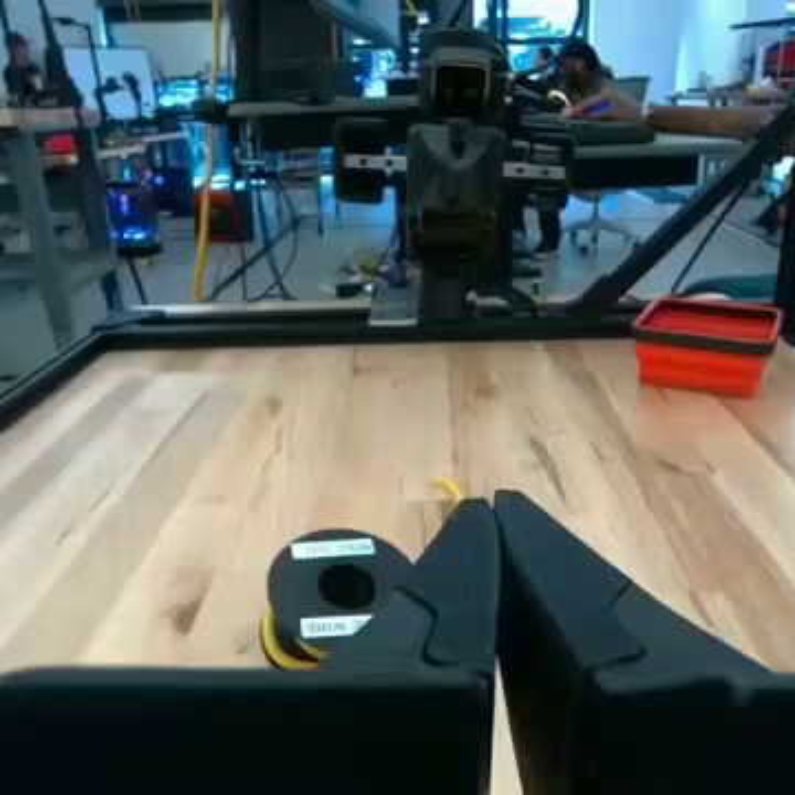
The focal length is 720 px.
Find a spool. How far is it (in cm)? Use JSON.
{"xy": [338, 570], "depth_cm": 32.0}
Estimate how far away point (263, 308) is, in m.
0.88
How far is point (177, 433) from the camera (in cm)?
56.4
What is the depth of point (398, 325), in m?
0.76
